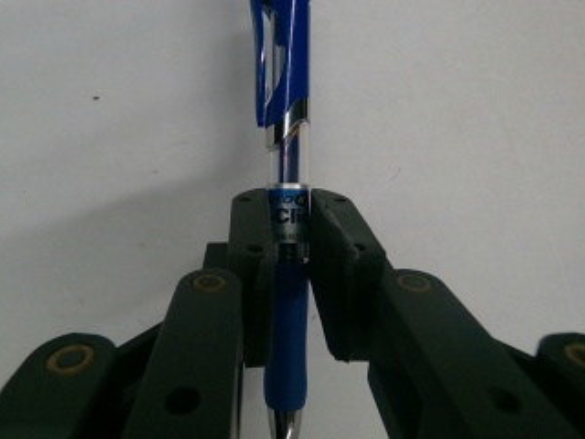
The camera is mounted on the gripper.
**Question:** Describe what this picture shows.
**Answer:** A dark two-fingered gripper is closed around a blue pen with a clear middle section, above a plain pale surface.

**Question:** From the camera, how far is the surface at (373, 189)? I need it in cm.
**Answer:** Around 14.5 cm

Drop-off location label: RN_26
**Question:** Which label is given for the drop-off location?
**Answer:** RN_26

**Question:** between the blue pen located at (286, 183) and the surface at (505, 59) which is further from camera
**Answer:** The surface at (505, 59)

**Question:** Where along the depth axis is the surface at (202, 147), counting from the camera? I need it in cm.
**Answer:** Around 12.3 cm

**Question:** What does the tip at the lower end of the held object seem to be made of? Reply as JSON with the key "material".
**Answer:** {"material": "metal"}

